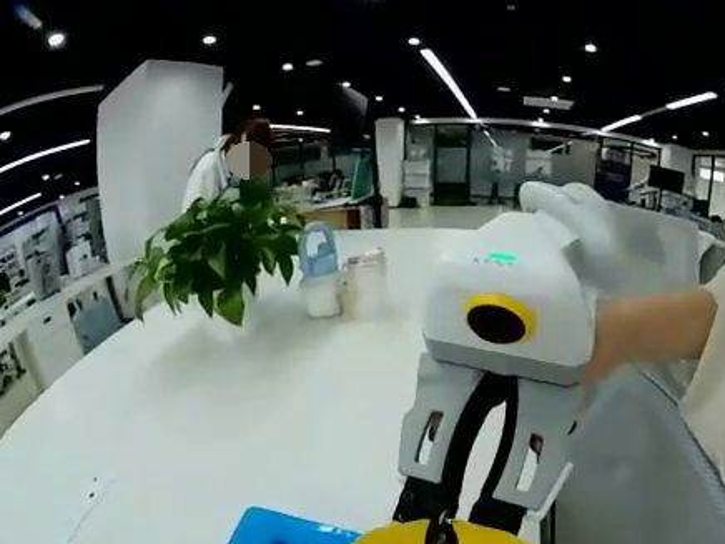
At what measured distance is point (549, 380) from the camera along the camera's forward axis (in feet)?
0.429

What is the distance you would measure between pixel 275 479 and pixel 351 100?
6.699 ft

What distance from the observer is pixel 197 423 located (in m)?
0.476

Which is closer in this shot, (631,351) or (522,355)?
(522,355)

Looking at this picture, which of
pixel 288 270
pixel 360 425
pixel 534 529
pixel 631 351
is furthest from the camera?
pixel 288 270

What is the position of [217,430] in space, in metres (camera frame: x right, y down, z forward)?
(-0.230, 0.217, 0.458)

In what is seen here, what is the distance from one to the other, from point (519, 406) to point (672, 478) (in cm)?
19.1

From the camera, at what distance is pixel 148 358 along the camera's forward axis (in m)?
0.716

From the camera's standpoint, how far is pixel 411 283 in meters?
0.940

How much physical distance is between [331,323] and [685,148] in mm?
6954

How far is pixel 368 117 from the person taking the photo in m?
2.038

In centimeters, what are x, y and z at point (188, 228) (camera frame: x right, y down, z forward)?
(-33.8, -9.8, 62.1)

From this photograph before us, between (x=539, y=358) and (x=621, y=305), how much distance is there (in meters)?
0.116

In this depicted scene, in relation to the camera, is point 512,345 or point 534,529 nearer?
point 512,345

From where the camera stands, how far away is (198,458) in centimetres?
40.2

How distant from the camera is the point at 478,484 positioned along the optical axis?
309 mm

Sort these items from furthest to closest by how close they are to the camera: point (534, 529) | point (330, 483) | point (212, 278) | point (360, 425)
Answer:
point (212, 278) → point (360, 425) → point (330, 483) → point (534, 529)

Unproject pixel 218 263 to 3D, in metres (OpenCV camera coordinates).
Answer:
(-0.247, -0.024, 0.567)

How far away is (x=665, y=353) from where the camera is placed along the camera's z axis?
17.9cm

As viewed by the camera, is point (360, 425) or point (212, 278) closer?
point (360, 425)

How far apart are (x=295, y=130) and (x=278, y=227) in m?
4.888

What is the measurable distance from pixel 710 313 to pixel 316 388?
52.0 centimetres

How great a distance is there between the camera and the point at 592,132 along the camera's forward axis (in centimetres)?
459.5
